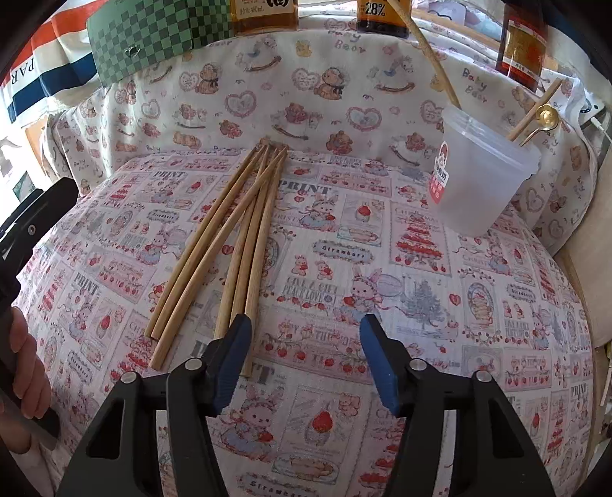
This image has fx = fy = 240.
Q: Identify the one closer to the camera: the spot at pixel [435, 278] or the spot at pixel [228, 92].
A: That's the spot at pixel [435, 278].
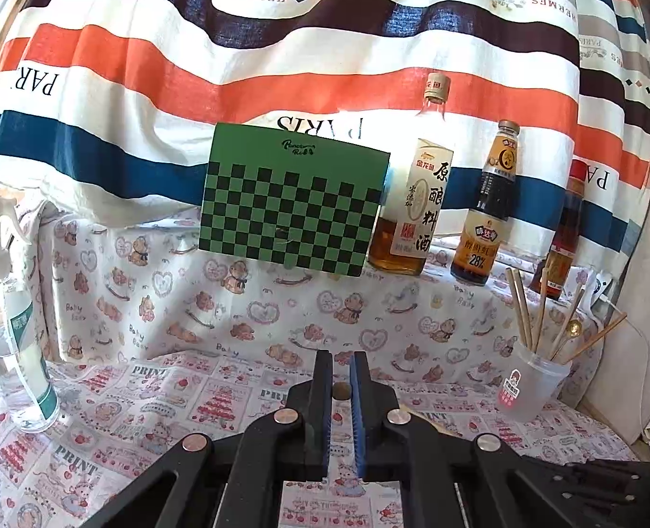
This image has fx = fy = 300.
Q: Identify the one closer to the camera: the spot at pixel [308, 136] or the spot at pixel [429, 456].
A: That's the spot at pixel [429, 456].
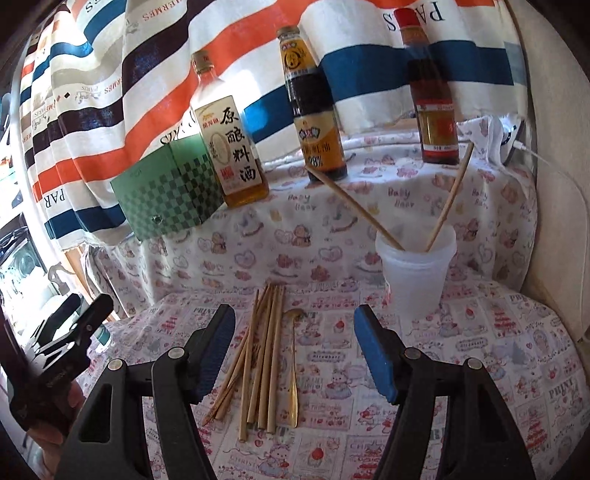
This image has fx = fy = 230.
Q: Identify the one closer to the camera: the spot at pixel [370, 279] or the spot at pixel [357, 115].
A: That's the spot at pixel [357, 115].
